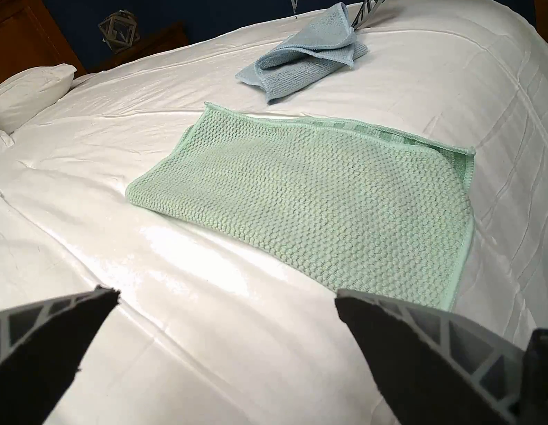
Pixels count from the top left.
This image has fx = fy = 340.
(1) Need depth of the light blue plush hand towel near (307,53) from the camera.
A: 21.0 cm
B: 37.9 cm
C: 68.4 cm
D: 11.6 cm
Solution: B: 37.9 cm
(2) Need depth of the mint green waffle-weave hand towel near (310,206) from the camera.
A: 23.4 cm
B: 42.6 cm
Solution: A: 23.4 cm
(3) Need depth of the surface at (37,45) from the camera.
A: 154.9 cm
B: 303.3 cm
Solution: A: 154.9 cm
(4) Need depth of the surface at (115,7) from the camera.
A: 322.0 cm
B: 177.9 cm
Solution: B: 177.9 cm
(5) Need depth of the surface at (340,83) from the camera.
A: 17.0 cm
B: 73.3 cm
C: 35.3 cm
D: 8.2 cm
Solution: C: 35.3 cm
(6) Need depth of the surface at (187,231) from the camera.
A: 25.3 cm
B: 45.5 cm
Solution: A: 25.3 cm
